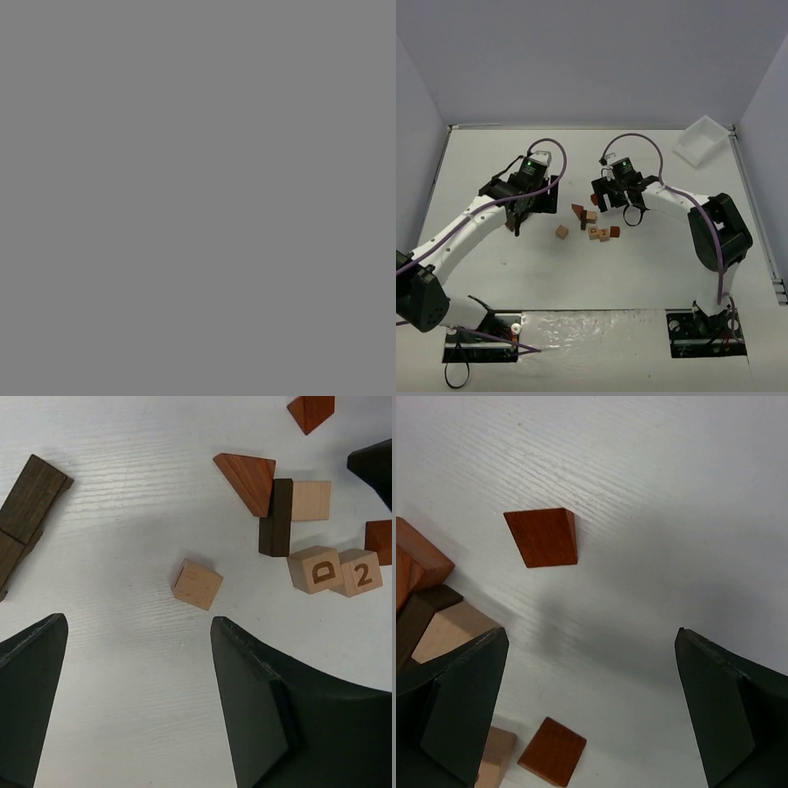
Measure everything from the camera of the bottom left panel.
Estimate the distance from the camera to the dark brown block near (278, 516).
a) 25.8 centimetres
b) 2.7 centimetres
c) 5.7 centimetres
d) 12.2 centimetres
a
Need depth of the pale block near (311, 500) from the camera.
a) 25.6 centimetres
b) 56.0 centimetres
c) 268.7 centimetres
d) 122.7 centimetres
a
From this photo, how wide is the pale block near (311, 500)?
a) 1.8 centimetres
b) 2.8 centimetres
b
